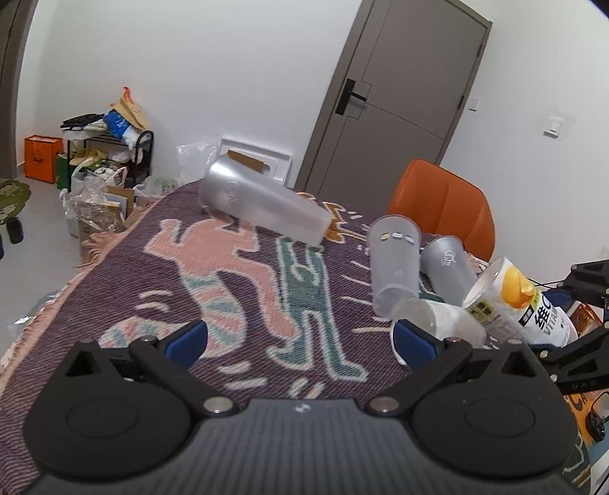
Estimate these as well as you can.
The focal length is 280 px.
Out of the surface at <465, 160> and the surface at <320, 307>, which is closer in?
The surface at <320, 307>.
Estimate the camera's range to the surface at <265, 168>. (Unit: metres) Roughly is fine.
1.7 m.
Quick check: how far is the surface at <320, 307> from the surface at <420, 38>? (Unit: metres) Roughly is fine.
1.8 m.
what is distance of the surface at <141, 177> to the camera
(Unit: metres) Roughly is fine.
1.6 m.
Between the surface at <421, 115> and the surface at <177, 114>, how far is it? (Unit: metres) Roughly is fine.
1.5 m.
